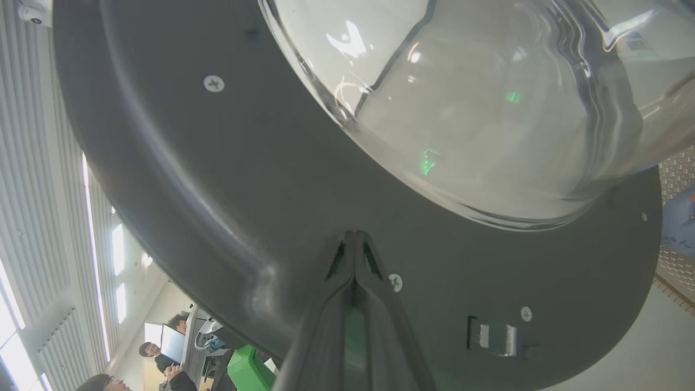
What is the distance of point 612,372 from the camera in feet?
1.29
